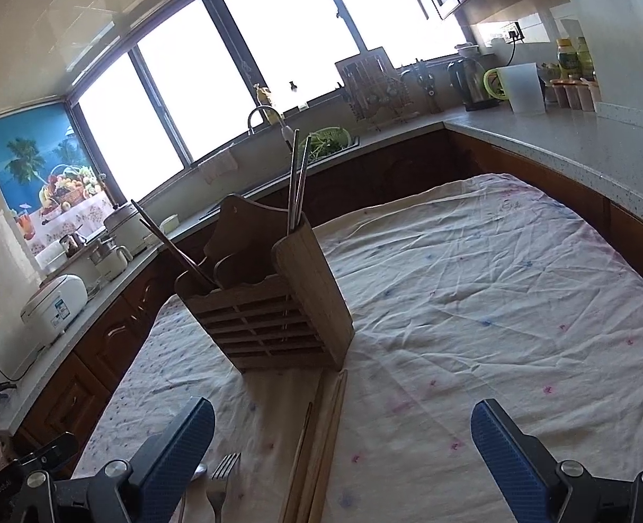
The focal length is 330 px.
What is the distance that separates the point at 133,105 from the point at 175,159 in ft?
1.88

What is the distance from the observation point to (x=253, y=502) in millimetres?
206

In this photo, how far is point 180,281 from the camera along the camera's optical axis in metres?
0.33

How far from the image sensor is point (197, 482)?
0.24 meters

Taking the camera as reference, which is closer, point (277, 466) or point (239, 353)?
point (277, 466)

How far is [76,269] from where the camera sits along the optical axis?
4.843 feet

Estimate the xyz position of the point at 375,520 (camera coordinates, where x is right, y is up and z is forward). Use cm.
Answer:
(3.3, -16.5, 16.0)

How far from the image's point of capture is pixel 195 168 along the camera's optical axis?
6.137ft

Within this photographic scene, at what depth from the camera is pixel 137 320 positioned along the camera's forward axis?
4.059 ft

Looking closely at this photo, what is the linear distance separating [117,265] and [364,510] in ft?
5.49

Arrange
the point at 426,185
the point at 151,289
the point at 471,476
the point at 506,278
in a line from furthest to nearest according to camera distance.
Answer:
the point at 151,289
the point at 426,185
the point at 506,278
the point at 471,476

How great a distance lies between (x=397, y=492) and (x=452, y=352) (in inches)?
5.19

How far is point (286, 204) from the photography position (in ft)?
4.41

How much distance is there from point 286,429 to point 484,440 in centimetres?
21.8

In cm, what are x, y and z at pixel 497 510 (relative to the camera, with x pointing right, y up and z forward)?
(10.4, -14.3, 12.9)

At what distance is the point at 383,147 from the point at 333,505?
121.1cm

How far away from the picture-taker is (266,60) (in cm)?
170.7

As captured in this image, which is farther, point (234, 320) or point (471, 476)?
point (234, 320)

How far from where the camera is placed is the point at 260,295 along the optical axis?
0.935ft

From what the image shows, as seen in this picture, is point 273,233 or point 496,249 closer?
point 273,233

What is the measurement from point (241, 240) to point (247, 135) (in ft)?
5.73

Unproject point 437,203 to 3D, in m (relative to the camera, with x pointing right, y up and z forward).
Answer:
(0.195, 0.102, 0.525)

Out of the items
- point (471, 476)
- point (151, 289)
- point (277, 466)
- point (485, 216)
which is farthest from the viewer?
point (151, 289)
